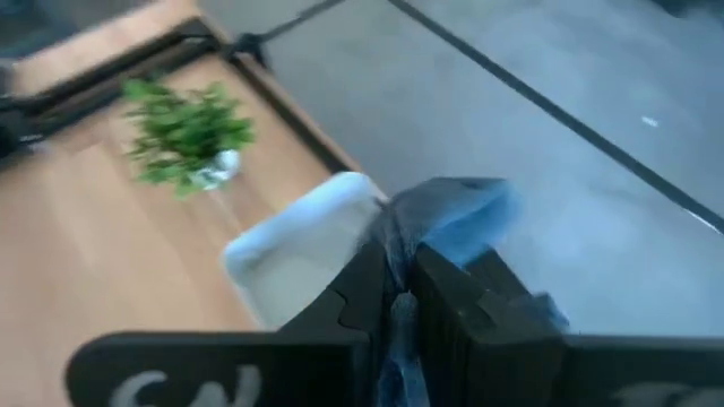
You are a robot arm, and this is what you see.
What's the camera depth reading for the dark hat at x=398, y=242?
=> From where the picture was taken, the dark hat at x=398, y=242 is about 9.8 centimeters away.
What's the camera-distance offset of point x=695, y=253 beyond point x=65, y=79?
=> The camera's distance to point x=695, y=253 is greater than its distance to point x=65, y=79 by 73.7 centimeters.
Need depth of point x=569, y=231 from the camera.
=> The depth of point x=569, y=231 is 139.3 centimeters.
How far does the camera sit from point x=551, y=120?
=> The estimated depth of point x=551, y=120 from the camera is 164.2 centimeters.
